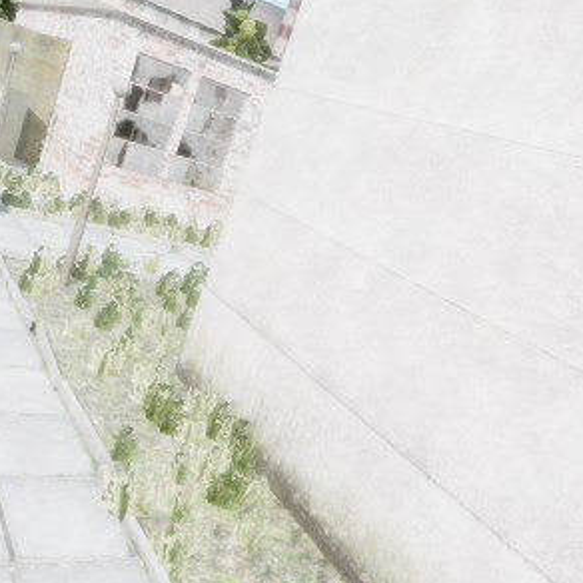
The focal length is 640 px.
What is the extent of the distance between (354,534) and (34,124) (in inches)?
667

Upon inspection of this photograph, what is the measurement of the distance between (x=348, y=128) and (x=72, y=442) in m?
4.17

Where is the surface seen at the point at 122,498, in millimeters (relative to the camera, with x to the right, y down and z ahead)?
(-1359, 1620, 5041)

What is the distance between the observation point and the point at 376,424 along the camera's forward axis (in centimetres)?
580

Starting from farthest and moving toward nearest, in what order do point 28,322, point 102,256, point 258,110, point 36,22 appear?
point 36,22, point 258,110, point 102,256, point 28,322

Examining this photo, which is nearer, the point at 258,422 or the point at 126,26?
the point at 258,422

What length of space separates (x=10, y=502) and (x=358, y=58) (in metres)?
5.27

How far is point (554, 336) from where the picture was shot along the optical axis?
4.71 meters

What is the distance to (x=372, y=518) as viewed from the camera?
571 centimetres

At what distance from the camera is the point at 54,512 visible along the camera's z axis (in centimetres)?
504

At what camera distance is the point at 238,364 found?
7.47m

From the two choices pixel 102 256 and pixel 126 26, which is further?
pixel 126 26

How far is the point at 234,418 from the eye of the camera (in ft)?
24.0

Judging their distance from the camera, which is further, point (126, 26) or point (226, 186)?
point (226, 186)

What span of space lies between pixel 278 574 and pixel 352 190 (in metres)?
3.55

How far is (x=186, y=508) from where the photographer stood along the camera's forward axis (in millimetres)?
5736

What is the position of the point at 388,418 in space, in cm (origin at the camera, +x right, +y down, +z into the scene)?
(79, 107, 571)

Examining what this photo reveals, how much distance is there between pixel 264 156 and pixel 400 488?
13.3 feet

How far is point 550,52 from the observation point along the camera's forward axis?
4.99 metres

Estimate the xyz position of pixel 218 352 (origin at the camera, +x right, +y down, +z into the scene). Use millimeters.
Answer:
(-932, 724, 7813)

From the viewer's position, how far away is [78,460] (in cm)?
588

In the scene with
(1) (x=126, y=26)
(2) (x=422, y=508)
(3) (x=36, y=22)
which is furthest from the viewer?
(3) (x=36, y=22)

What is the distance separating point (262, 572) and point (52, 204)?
35.8 feet
